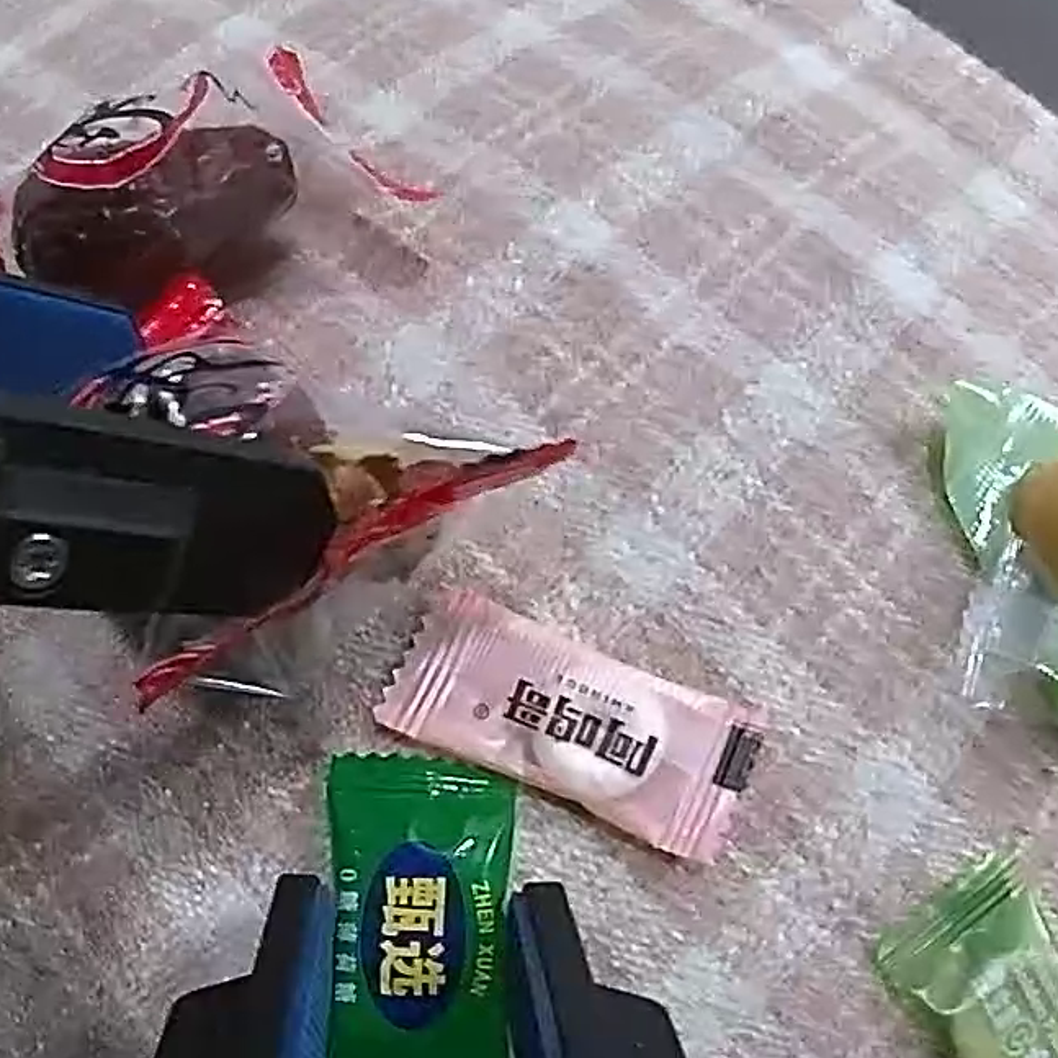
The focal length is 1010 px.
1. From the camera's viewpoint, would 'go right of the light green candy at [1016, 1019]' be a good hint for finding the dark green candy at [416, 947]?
No
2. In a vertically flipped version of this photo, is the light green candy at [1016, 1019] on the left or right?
Right
